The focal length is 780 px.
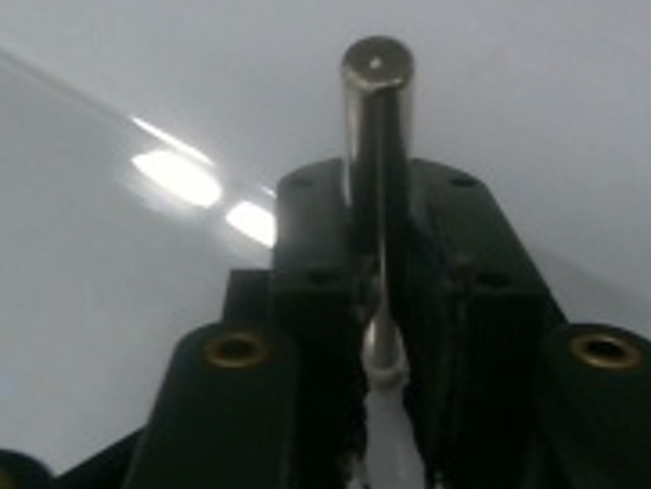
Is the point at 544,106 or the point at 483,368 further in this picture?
the point at 544,106

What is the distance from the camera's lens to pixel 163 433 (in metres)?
0.062

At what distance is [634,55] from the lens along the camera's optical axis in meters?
0.150

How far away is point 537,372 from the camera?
7.4 centimetres

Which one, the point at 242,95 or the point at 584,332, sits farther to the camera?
the point at 242,95

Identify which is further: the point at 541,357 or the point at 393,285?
the point at 393,285

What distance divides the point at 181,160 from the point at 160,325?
0.034 meters

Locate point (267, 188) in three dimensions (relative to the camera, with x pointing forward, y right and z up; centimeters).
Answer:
(14.2, -1.1, 1.0)

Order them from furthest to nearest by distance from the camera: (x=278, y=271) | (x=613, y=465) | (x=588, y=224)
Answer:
1. (x=588, y=224)
2. (x=278, y=271)
3. (x=613, y=465)

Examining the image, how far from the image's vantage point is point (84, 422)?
0.124 metres

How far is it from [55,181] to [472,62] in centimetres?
8.4

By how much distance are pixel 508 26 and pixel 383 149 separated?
0.281 ft

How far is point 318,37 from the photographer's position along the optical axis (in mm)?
160

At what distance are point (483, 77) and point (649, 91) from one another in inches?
1.19

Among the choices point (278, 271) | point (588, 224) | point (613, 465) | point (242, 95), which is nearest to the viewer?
point (613, 465)

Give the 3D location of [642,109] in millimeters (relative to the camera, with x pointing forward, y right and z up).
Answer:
(143, 58, 25)

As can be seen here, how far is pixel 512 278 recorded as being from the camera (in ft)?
0.252

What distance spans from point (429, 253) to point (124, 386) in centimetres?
6.4

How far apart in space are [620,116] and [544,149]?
0.61 inches

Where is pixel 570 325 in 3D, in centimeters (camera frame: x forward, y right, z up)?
(7.6, 2.3, -0.8)

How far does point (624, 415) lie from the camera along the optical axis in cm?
6.4

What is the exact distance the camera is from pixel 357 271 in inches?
3.45

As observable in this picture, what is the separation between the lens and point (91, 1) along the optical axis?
172 mm
